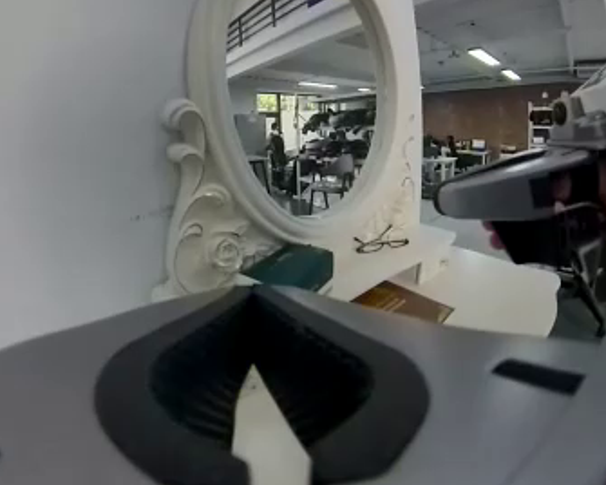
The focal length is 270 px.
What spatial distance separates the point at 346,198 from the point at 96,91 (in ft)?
1.848

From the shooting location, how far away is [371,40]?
0.569 m

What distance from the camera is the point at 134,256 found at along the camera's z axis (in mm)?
386

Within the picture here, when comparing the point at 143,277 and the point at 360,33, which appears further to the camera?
the point at 360,33

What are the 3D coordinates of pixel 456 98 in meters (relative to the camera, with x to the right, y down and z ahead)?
(3.799, -3.101, 5.647)

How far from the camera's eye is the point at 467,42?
11.673ft

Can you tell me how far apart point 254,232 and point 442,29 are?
4.538 metres

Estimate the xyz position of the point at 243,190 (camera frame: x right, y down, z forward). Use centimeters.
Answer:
(-9.3, -7.9, 42.0)

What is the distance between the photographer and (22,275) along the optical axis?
0.284 metres

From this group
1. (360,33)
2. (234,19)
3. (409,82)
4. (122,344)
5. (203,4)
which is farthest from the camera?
(409,82)

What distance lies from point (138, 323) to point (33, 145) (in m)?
0.363

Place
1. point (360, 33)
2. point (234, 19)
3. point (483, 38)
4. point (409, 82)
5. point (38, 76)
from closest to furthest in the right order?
1. point (38, 76)
2. point (234, 19)
3. point (360, 33)
4. point (409, 82)
5. point (483, 38)

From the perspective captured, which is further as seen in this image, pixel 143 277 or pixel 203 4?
pixel 143 277

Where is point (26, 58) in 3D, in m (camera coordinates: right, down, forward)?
(-0.352, -0.211, 0.182)

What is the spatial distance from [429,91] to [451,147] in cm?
135.8

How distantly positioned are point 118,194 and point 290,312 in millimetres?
359

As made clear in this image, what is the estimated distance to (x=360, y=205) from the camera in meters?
0.649

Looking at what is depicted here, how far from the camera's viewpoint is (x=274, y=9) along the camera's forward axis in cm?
38.8

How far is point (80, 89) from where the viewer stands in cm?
24.7

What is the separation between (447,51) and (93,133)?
17.813 feet

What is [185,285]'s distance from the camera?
42.0 centimetres

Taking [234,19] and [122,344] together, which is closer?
[122,344]

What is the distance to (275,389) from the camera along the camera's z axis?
4.49 inches
